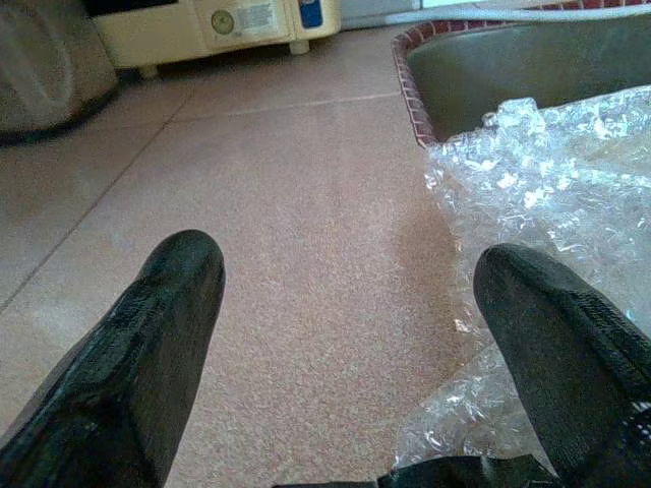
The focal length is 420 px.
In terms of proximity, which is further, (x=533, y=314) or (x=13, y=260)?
(x=13, y=260)

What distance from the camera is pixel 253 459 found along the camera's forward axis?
116mm

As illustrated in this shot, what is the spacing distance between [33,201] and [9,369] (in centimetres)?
13.8

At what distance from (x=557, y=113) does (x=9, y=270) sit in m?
0.247

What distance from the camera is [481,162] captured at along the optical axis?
13.4cm

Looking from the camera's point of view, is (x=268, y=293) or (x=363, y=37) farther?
(x=363, y=37)

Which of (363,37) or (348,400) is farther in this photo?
(363,37)

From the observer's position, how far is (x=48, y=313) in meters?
0.175

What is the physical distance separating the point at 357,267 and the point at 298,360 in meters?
0.047

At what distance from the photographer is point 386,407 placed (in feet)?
0.398

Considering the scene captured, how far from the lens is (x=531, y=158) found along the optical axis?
13.2 cm

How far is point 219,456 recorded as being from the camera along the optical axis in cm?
11.8

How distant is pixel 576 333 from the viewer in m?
0.067

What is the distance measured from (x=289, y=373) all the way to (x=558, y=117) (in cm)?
12.0

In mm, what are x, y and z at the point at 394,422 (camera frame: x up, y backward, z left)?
(-51, -117, -19)

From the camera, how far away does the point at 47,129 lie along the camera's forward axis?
32.2 centimetres

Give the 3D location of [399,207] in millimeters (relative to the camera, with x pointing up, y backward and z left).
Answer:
(17, -196, -33)
